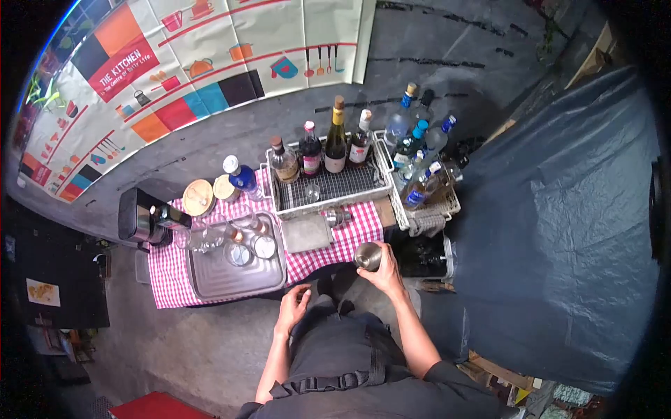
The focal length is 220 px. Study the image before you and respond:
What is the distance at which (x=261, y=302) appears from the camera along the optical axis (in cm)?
143.3

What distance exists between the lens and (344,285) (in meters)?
1.389

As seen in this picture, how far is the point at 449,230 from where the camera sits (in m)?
0.899

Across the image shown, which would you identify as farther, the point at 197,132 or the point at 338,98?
the point at 197,132

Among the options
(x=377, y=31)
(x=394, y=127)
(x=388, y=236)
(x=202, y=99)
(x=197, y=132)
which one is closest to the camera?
(x=377, y=31)

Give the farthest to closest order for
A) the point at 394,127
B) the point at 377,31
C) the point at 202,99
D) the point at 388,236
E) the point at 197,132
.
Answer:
the point at 388,236 > the point at 394,127 > the point at 197,132 > the point at 202,99 > the point at 377,31

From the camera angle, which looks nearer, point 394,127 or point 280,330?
point 280,330

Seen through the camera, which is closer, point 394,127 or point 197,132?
point 197,132

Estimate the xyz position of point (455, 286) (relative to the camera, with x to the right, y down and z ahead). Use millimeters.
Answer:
(592, 377, 905)

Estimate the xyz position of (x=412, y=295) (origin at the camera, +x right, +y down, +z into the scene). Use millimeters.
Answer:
(553, 619, 1405)

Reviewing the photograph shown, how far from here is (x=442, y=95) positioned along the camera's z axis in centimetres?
66.2

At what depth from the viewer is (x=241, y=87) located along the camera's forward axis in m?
0.454

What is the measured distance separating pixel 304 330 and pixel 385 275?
0.864ft

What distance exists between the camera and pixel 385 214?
77.9 cm

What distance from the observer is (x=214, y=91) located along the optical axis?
430mm

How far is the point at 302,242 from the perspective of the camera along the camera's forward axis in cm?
71.5

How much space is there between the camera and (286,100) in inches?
22.25

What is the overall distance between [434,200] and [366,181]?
27.4 cm

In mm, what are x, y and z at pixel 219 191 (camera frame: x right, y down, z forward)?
(-455, -72, 750)

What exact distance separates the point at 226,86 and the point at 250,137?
0.239m

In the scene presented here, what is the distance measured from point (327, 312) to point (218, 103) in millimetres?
745

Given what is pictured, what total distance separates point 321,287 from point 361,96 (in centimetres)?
119.8

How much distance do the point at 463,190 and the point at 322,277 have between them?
3.414ft
